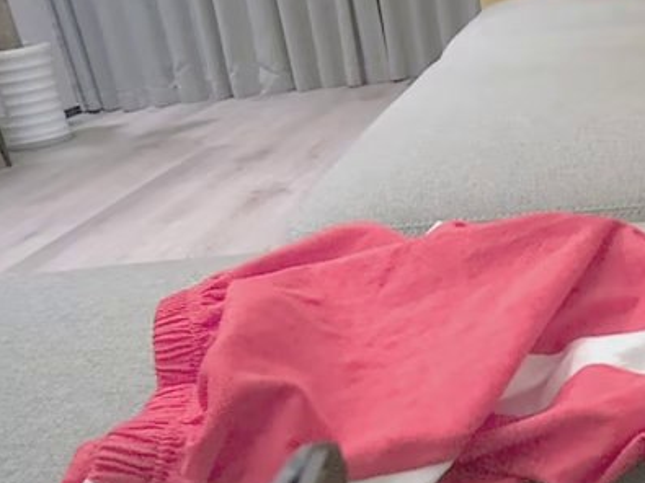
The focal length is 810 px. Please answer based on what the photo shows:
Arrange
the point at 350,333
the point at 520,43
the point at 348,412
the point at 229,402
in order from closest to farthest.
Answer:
the point at 229,402
the point at 348,412
the point at 350,333
the point at 520,43

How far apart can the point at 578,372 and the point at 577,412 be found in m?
0.022

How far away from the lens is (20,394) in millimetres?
394

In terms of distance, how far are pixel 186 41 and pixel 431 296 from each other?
4070mm

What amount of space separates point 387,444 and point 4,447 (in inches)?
7.62

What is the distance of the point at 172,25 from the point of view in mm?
4204

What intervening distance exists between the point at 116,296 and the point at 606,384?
1.099 ft

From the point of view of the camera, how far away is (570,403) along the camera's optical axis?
0.235 metres

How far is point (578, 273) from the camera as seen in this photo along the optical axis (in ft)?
0.965

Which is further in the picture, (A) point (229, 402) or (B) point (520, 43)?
(B) point (520, 43)

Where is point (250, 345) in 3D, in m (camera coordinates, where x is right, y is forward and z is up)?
(-0.021, 0.243, -0.030)

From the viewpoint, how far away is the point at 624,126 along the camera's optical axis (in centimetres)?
77.1

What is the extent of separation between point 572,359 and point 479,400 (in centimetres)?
4.6

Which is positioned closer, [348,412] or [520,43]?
[348,412]

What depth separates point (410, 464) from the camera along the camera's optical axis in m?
0.223

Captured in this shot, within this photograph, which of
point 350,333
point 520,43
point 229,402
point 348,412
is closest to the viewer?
point 229,402

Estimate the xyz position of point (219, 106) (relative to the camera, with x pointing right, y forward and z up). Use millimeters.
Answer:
(-440, 4024, 588)

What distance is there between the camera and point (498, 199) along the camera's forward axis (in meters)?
0.690

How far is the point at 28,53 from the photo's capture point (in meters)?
3.585

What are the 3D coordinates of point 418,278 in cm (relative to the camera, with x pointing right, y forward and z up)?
(3.5, 30.3, -1.3)

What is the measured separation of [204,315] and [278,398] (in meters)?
0.107

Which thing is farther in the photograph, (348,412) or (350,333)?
(350,333)

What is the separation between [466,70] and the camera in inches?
49.63
